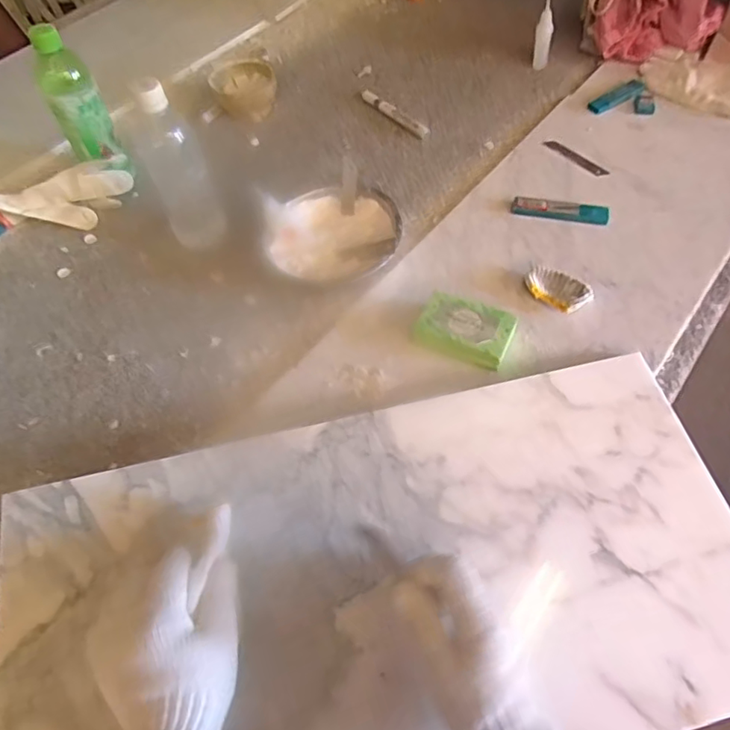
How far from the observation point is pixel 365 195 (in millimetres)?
682

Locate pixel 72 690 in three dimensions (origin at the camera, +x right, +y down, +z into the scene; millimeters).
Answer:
(-214, 237, 414)

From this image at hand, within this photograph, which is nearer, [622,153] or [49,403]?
[49,403]

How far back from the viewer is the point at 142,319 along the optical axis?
661 mm

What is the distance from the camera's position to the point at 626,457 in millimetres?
513

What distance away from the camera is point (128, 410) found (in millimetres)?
588

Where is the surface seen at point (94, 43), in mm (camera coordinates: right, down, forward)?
(-418, -497, 878)

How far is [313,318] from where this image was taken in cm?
64.1

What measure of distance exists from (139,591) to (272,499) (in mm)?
123

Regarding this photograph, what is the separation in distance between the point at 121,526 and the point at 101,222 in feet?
1.466

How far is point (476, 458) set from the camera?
1.675ft

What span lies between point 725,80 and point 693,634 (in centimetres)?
74.3

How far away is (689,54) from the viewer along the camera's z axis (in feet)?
2.721

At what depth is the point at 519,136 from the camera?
79.6 centimetres

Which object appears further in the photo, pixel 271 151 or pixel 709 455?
pixel 709 455

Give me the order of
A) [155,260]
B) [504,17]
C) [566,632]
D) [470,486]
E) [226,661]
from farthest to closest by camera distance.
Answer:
1. [504,17]
2. [155,260]
3. [470,486]
4. [566,632]
5. [226,661]

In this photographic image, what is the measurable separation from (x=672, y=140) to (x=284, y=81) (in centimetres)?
57.7

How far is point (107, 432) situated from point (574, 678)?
0.474 m

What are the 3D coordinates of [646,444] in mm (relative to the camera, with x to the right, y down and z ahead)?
(258, 73, 521)

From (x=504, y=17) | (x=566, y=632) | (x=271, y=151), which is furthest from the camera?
(x=504, y=17)

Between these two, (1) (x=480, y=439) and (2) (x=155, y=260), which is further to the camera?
(2) (x=155, y=260)

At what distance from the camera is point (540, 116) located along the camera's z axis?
32.20 inches

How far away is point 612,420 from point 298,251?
375 mm
